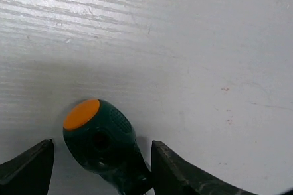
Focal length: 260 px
Euclidean distance to the screwdriver @ (95, 131) from fingertips	1.1in
